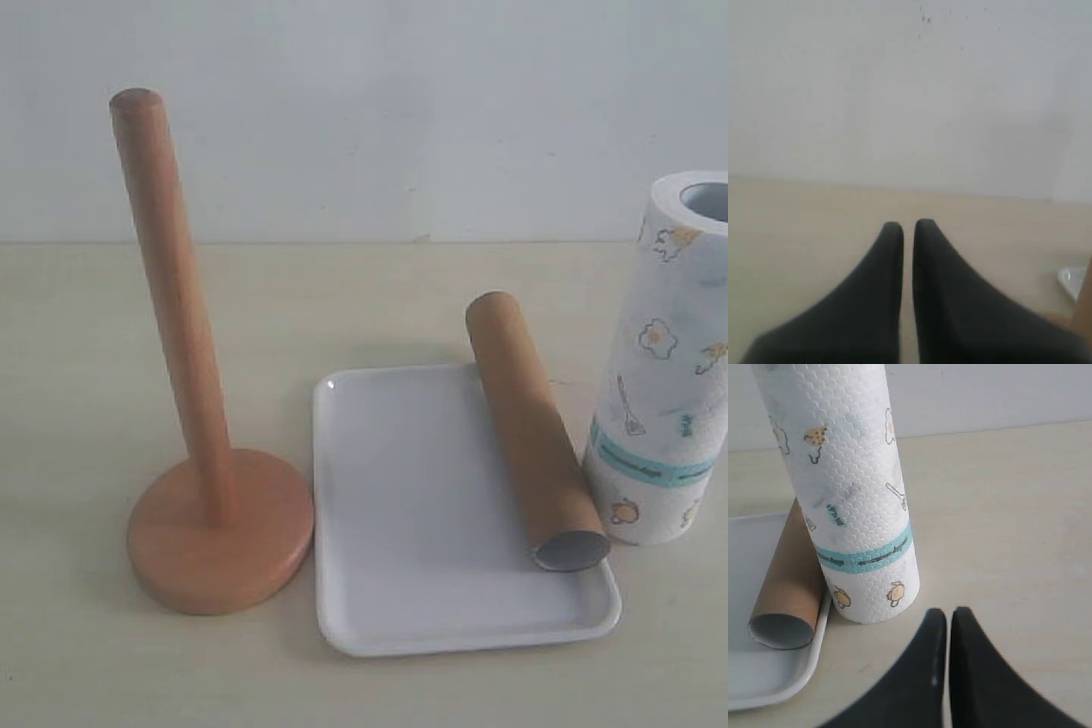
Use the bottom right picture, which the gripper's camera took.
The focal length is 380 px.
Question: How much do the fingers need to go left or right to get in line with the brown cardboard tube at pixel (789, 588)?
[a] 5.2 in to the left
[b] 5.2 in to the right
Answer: a

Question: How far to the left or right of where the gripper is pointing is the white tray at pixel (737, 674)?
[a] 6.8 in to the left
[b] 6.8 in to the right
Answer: a

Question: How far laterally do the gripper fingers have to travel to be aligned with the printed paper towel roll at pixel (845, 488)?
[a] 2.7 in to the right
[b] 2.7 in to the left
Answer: b

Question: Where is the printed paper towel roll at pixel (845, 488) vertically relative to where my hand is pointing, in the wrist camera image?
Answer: 0.4 in up

